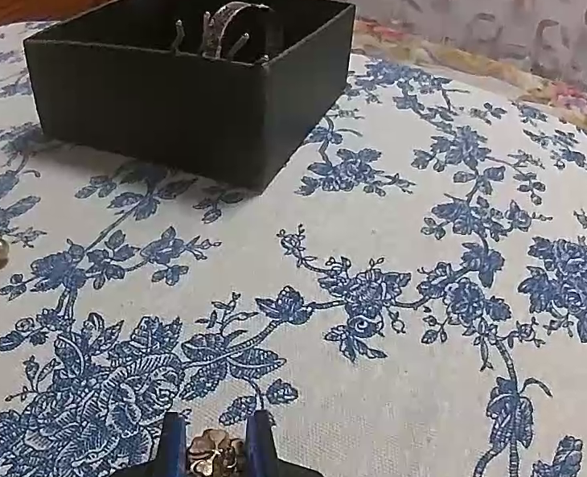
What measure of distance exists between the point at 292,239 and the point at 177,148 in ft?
0.221

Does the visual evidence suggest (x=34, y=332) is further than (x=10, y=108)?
No

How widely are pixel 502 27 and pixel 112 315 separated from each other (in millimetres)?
2086

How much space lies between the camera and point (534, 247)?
0.660 feet

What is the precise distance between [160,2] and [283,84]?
0.156 metres

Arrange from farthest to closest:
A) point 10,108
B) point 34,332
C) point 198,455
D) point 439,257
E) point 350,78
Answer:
1. point 350,78
2. point 10,108
3. point 439,257
4. point 34,332
5. point 198,455

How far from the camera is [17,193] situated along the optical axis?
201mm

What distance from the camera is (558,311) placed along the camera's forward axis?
174mm

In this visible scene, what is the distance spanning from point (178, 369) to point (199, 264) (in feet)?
0.149

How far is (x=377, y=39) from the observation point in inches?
49.29

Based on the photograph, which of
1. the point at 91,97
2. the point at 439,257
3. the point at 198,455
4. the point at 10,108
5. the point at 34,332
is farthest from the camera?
the point at 10,108

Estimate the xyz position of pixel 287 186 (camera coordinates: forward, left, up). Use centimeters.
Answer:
(21.5, 0.2, 2.3)

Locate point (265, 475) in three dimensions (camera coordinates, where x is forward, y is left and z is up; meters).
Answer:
(0.087, 0.004, -0.045)

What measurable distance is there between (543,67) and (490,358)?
81.95 inches

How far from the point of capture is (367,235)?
0.639 ft

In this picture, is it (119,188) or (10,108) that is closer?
(119,188)

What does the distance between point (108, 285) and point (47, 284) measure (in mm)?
24

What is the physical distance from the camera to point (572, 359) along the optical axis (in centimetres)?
15.7

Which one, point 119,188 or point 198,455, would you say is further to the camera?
point 119,188

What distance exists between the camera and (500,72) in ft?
3.928

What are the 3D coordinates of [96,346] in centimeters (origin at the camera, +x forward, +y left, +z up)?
(14.3, 6.1, -3.3)

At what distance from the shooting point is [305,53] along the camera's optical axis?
205 mm

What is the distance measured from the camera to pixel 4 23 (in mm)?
926
